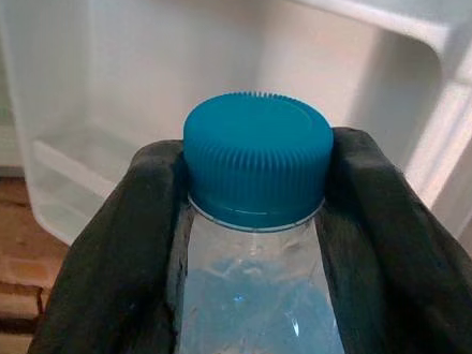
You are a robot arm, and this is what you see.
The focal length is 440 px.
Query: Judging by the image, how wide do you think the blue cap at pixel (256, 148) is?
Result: The blue cap at pixel (256, 148) has a width of 0.027 m.
